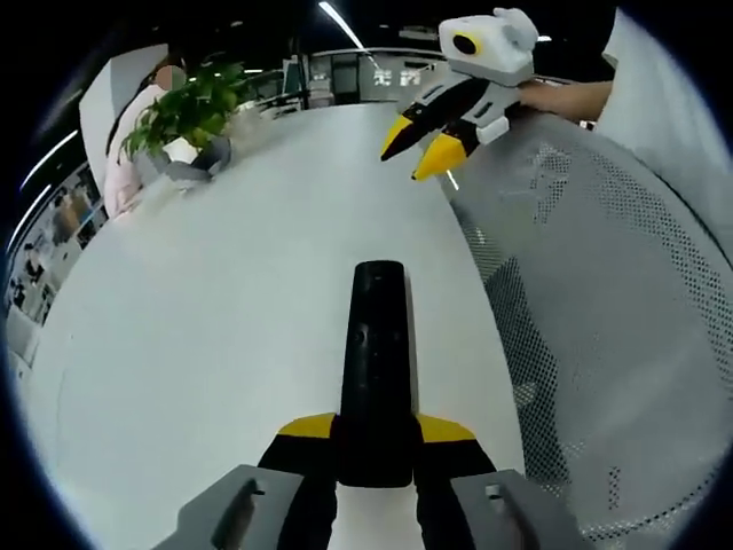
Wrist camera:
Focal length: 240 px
[INFO] the point at (202, 311)/the point at (566, 262) farther from lens: The point at (202, 311)
[INFO] the point at (457, 273)/the point at (527, 267) farther from lens: The point at (457, 273)
[INFO] the point at (472, 210)/the point at (457, 264) farther from lens: The point at (472, 210)
[INFO] viewer distance to the point at (536, 204): 16 cm
